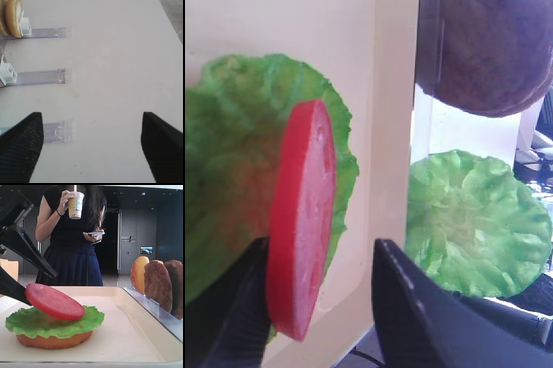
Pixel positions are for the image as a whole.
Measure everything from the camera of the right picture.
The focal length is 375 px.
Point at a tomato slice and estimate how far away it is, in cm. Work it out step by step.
Pixel: (302, 231)
Edges: (288, 336), (312, 100)
Size in the image = √((312 − 288)² + (336 − 100)²) = 237 px
Physical size ≈ 6.9 cm
Depth = focal length × physical size / size in the image = 375 × 6.9 / 237 = 10.9 cm
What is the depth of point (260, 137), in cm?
14.5
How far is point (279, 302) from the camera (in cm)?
10.0
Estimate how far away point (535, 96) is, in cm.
23.4
